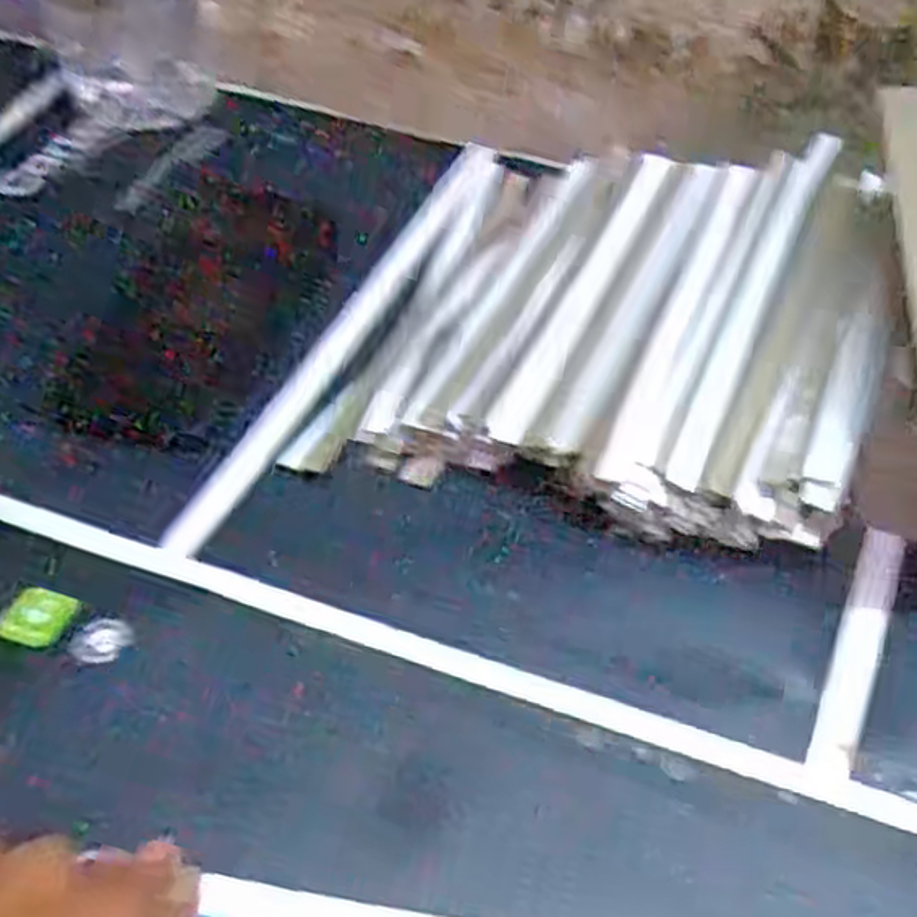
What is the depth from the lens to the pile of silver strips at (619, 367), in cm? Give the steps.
Edges: (274, 463), (855, 463)
Physical size parallel to the image plane ≈ 28.1 cm
Size in pixels = 855 - 274 = 581 px
Focal length ≈ 1070 px
Distance from the camera = focal length * physical size / size in pixels = 1070 * 28.1 / 581 = 51.8 cm
